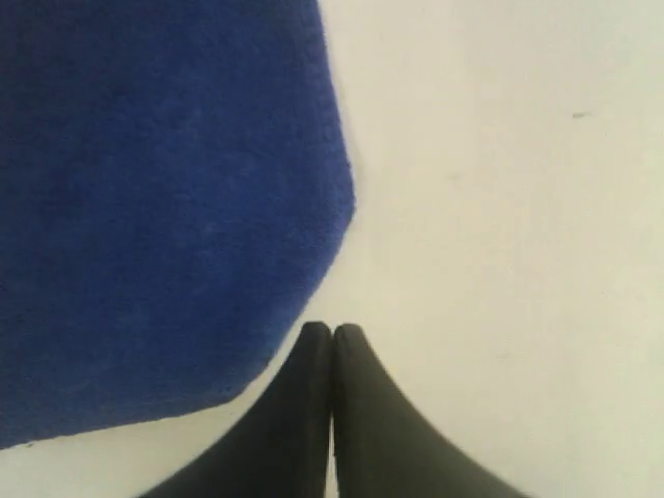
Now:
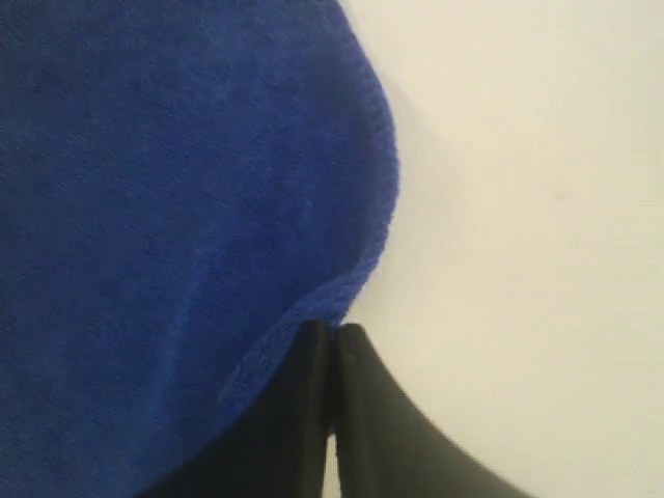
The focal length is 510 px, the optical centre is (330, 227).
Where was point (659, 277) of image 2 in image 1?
[520, 282]
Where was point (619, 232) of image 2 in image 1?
[502, 235]
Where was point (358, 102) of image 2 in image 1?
[297, 24]
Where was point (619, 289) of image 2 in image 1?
[485, 285]
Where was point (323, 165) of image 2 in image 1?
[237, 84]
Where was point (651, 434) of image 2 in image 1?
[469, 412]
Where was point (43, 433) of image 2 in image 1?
out of view
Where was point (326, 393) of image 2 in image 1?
on the gripper
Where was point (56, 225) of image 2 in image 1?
out of view
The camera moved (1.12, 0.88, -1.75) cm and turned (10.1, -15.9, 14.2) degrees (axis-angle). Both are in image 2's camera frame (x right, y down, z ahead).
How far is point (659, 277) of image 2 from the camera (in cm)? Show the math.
Same point in image 1: (520, 282)
Lens distortion: small
Corrected for the turn = (520, 282) rotated by (-10.1, 15.9, -14.2) degrees = (736, 314)
Parallax in x = 736 - 659 = 77 px
Pixels from centre = 736 - 330 = 406 px
Depth = (focal length · move right - pixels from centre · move ahead) / parallax = (510 · 1.12 - 406 · (-1.75)) / 77 = (571.2 - (-710.5)) / 77 = 1281.7 / 77 = 16.6 cm
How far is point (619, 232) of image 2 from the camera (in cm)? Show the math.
Same point in image 1: (502, 235)
Lens distortion: small
Corrected for the turn = (502, 235) rotated by (-10.1, 15.9, -14.2) degrees = (691, 264)
Parallax in x = 691 - 619 = 72 px
Pixels from centre = 691 - 330 = 361 px
Depth = (focal length · move right - pixels from centre · move ahead) / parallax = (510 · 1.12 - 361 · (-1.75)) / 72 = (571.2 - (-631.75)) / 72 = 1202.95 / 72 = 16.7 cm
